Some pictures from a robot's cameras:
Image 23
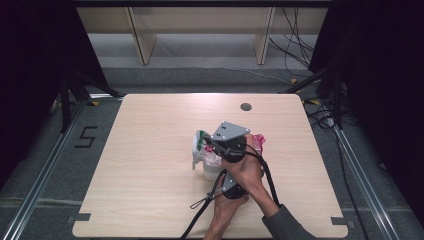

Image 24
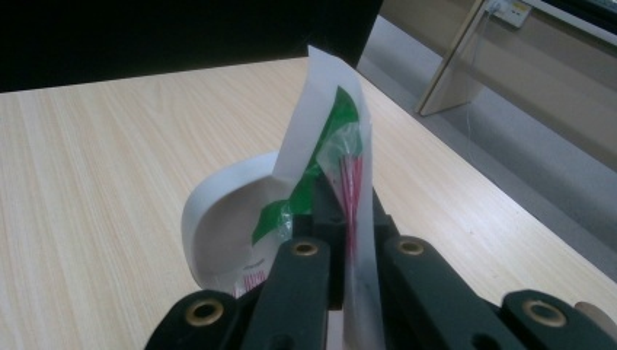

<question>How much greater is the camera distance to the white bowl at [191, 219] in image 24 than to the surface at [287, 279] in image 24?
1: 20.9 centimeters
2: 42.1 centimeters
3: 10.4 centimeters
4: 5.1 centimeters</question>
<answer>4</answer>
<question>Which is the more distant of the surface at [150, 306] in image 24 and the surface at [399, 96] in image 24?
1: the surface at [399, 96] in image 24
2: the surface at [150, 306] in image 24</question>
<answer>1</answer>
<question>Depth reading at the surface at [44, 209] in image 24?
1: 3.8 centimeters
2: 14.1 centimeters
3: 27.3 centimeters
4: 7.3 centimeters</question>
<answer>3</answer>
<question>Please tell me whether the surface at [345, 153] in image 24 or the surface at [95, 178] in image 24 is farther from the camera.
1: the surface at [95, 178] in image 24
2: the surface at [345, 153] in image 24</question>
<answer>1</answer>
